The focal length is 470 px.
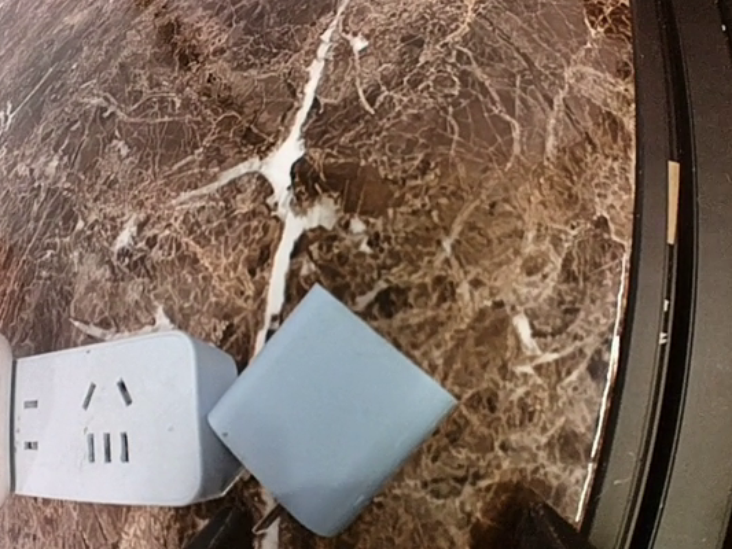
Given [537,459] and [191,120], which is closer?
[537,459]

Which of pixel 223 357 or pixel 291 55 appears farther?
pixel 291 55

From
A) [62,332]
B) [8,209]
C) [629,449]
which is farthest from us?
[8,209]

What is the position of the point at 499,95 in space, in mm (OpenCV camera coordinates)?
(43, -59, 142)

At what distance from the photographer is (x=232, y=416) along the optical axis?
0.102m

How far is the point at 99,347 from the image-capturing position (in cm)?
11.5

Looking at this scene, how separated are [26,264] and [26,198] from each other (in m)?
0.040

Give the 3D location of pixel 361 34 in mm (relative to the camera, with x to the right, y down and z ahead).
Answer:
(-2, -93, 167)

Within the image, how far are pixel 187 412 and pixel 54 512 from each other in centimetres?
9.5

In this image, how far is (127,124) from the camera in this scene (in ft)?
0.607

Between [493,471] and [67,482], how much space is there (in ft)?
0.375

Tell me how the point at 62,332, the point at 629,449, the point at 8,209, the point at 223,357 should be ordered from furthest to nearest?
1. the point at 8,209
2. the point at 62,332
3. the point at 223,357
4. the point at 629,449

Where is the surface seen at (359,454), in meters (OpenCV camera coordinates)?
(-0.002, 0.037, 0.093)

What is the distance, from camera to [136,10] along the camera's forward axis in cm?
22.5

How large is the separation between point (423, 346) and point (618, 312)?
0.053 metres

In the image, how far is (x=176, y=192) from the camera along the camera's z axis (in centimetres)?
16.2

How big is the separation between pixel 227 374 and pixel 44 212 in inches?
5.49

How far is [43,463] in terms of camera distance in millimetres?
107

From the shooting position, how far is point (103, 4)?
0.244m

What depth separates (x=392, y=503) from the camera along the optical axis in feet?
0.360

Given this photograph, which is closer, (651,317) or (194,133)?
(651,317)

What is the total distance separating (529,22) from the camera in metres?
0.151

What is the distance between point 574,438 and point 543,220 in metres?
0.060
